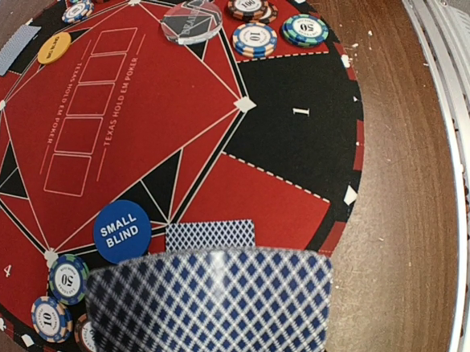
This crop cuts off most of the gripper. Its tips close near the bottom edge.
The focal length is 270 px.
**Gripper-to-orange disc alignment offset, please. In cm, please.**
Left by 19.9 cm and up by 15.1 cm.

**Where do I need to move, side to side and up and down, to be pointing at the blue-lattice-backed playing card (cm)?**
Left by 0.3 cm and up by 3.3 cm.

**Along the approach direction, how far is the orange disc past the fingertips (cm)?**
23.0 cm.

